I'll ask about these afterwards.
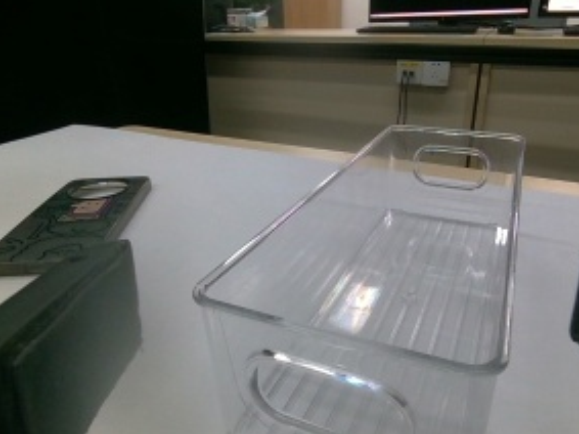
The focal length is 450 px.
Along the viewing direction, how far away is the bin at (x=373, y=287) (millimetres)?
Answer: 274
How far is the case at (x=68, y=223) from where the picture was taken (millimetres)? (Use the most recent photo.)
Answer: 350
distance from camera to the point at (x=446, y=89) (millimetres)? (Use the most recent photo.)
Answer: 1429
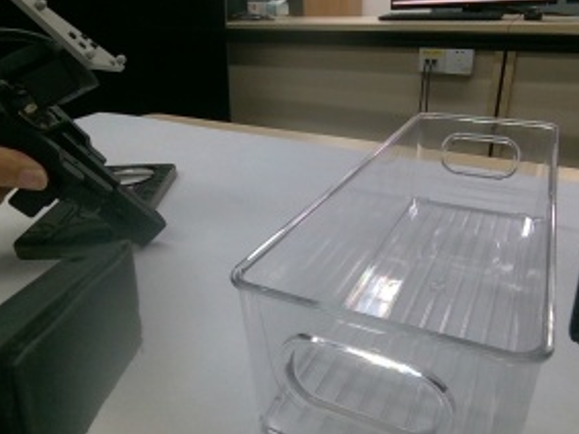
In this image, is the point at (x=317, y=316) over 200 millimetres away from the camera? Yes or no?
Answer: No.
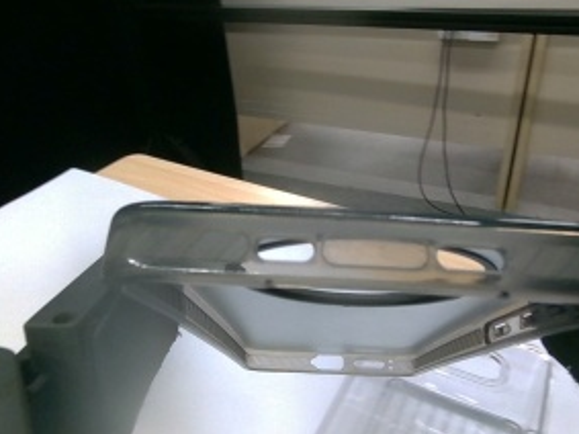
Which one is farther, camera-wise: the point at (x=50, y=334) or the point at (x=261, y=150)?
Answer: point at (x=261, y=150)
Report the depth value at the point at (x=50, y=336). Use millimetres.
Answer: 64
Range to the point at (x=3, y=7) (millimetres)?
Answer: 1148
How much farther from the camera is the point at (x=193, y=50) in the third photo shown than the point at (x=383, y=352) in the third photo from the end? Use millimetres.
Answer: 1264
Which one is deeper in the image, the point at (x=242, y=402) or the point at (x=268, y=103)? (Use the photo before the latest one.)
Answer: point at (x=268, y=103)
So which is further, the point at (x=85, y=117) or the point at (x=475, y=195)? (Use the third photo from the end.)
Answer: point at (x=85, y=117)
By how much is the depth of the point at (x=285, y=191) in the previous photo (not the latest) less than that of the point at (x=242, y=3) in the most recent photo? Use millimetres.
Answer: 921
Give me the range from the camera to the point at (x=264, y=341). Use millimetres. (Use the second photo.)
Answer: 154
